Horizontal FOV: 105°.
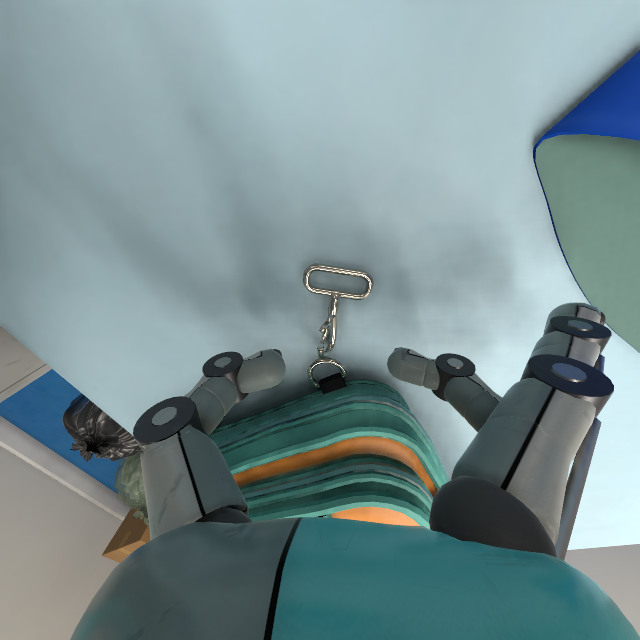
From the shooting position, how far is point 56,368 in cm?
16.2

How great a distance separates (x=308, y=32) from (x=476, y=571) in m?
0.135

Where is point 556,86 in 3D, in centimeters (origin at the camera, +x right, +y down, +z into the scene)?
(8.0, -7.9, 8.3)

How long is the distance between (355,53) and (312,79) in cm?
1.6

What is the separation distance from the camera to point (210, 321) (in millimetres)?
137

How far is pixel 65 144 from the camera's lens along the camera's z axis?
0.326 ft

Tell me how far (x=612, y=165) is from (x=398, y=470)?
14.9 centimetres

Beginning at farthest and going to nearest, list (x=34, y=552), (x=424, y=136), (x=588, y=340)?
(x=34, y=552), (x=424, y=136), (x=588, y=340)

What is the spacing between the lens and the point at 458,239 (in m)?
0.109

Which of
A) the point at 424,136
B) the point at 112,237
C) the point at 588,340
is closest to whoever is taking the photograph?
the point at 588,340

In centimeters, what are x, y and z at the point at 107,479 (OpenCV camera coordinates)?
(-147.3, 110.5, 169.4)

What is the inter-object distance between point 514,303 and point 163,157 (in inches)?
6.78

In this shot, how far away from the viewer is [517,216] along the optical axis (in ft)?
0.337

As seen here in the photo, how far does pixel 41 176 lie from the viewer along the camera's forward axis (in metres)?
0.106

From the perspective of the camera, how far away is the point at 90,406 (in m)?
0.930

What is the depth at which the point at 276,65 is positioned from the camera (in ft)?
0.277

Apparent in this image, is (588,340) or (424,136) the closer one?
(588,340)

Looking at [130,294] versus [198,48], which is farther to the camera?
[130,294]

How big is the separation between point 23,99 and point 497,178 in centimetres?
18.5

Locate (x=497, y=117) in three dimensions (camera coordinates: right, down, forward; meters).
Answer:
(0.064, -0.073, 0.088)

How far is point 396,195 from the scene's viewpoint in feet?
0.333

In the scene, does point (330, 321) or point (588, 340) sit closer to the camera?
point (588, 340)

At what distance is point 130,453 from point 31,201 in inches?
48.69
